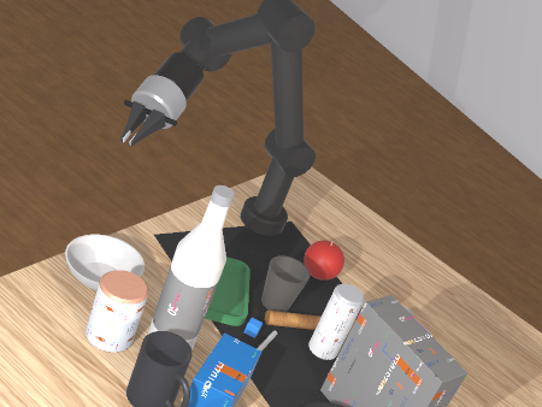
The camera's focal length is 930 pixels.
- the point at (290, 199) distance from lens: 2.0m
- depth at the box near (221, 382): 1.3m
- the point at (171, 391) z-depth: 1.3m
- depth at the point at (100, 269): 1.6m
- nearer the camera, the bottle near (194, 272) or the bowl near (101, 258): the bottle
- the can near (117, 311) distance from viewpoint: 1.4m
- farther object (the point at (296, 246) | the point at (377, 354)): the point at (296, 246)
